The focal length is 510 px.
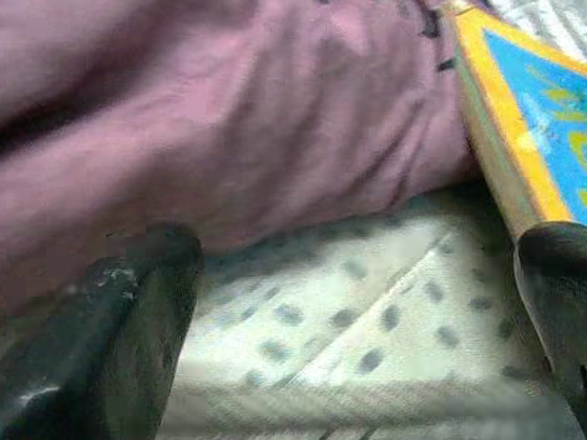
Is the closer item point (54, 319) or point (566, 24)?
point (54, 319)

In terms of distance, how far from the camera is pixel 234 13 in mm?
119

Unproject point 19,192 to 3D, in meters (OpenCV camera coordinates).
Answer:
(-0.047, -0.005, 0.091)

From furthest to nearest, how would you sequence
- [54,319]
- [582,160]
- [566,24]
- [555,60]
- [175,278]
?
1. [566,24]
2. [555,60]
3. [582,160]
4. [175,278]
5. [54,319]

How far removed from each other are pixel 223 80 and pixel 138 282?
2.17 inches

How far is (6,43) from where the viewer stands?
8.9 centimetres

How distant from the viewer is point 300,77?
121 millimetres

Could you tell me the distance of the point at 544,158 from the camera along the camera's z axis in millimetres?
169

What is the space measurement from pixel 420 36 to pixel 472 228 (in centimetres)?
7.4

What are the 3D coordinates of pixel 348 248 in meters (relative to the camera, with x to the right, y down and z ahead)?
(0.019, 0.010, 0.170)

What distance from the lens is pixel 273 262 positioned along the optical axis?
0.158 meters

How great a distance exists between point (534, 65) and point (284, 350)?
170mm

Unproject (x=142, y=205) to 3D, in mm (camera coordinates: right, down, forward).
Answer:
(-31, -3, 105)

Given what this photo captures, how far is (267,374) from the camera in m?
0.136

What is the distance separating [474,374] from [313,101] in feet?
0.307

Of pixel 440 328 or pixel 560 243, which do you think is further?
pixel 440 328

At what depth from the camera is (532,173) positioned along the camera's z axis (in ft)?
0.525

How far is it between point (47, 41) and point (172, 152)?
0.094 ft

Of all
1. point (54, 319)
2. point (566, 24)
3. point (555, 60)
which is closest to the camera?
point (54, 319)

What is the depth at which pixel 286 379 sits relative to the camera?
13.7cm

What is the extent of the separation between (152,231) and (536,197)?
0.117 metres

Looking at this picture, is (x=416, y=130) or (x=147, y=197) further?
(x=416, y=130)

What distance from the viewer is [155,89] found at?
11.0cm
